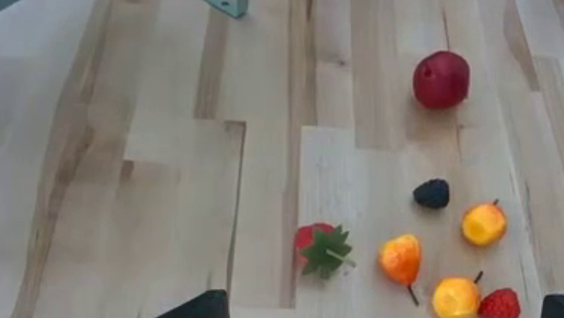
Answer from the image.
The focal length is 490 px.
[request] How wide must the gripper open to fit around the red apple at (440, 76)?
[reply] 4.5 centimetres
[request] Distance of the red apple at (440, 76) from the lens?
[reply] 39.0 centimetres
